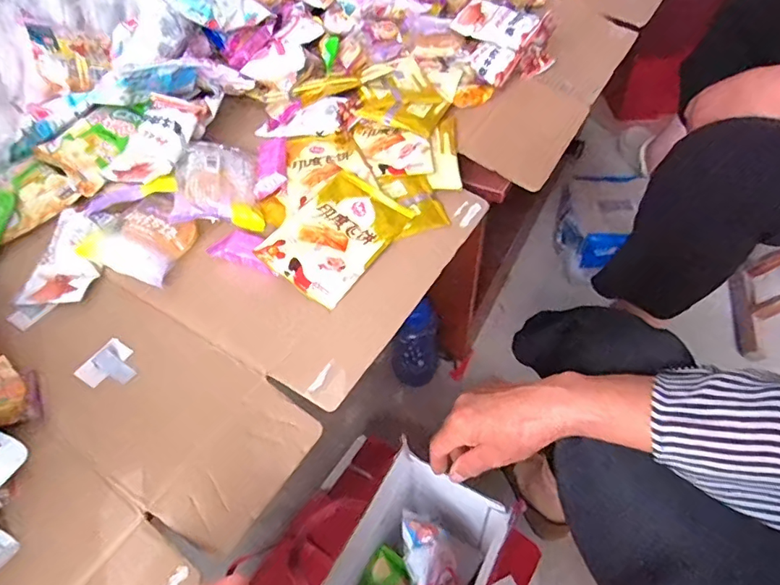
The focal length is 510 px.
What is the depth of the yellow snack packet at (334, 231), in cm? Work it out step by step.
Edges: (376, 187), (290, 283)
True span ≈ 13.9 cm
Span in pixels = √((376 - 290)² + (283 - 187)²) = 129 px
Distance = focal length × true span / span in pixels = 510 × 13.9 / 129 = 55.0 cm
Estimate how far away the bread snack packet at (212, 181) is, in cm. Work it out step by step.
Edges: (171, 217), (263, 217)
True span ≈ 10.7 cm
Span in pixels = 263 - 171 = 92 px
Distance = focal length × true span / span in pixels = 510 × 10.7 / 92 = 59.3 cm
